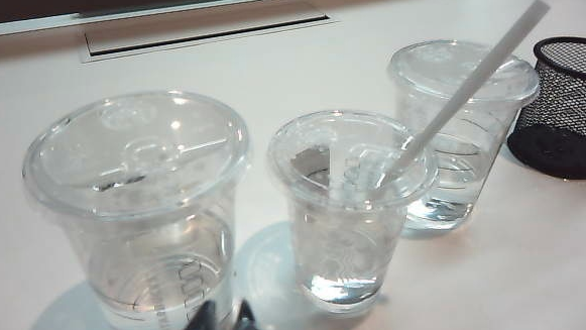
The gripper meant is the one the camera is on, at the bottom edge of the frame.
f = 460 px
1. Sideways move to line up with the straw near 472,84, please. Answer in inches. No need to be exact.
right: 4 inches
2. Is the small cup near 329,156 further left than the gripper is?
no
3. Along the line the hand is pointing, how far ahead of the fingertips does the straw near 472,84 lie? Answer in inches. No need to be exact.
5 inches
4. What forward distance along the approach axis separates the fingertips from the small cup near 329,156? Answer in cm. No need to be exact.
16 centimetres
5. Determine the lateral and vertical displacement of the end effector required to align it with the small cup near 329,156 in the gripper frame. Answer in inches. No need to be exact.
right: 2 inches and down: 2 inches
